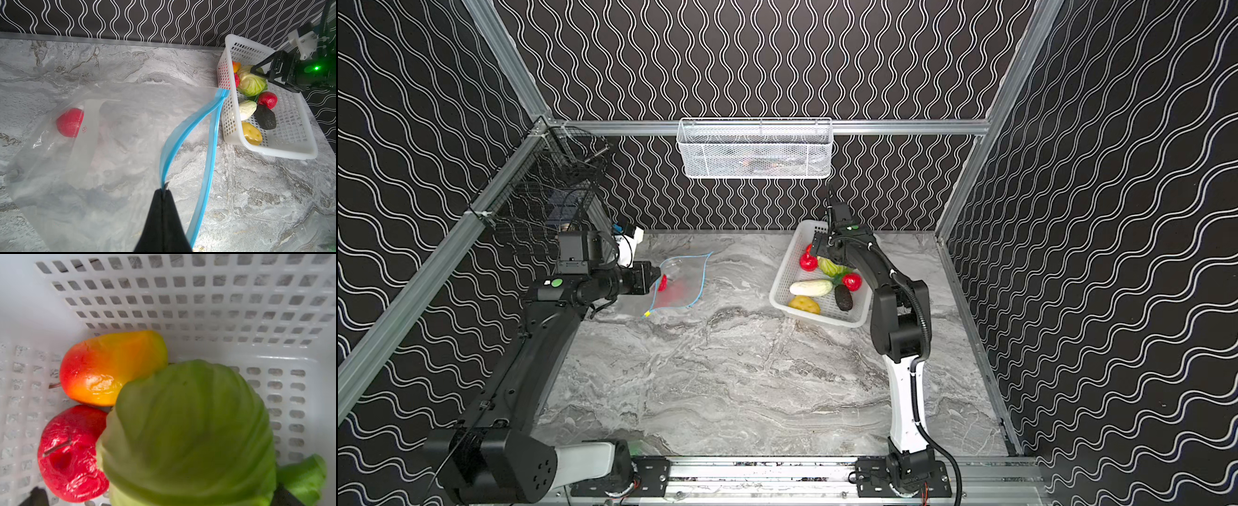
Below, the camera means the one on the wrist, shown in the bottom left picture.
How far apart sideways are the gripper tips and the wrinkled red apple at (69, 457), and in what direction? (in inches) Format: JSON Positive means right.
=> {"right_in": -2.2}
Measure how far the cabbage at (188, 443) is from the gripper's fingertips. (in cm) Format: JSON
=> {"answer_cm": 2.6}
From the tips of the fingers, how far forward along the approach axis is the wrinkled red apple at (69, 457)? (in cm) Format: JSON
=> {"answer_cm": 4.5}
